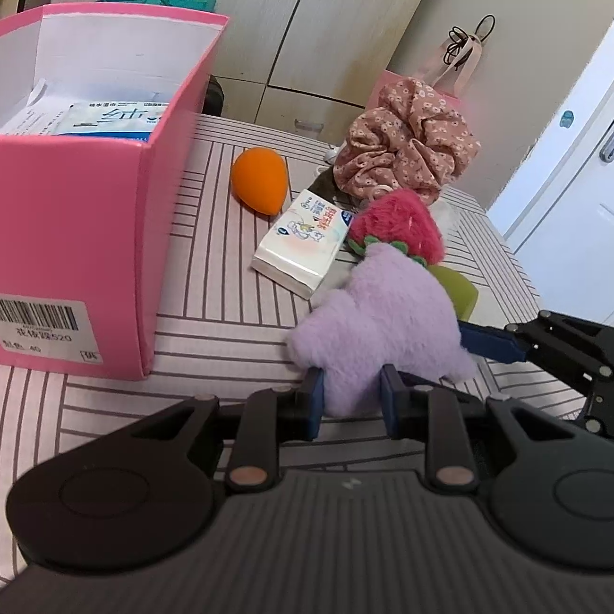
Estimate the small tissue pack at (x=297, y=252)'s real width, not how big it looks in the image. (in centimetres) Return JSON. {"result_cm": 4.2}
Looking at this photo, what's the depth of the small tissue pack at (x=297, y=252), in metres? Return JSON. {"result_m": 0.197}
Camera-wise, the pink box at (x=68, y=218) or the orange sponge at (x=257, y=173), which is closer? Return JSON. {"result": "pink box"}
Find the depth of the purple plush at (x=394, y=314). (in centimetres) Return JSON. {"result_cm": 16.9}
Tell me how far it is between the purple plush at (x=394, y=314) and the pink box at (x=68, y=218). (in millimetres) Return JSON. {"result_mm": 141}
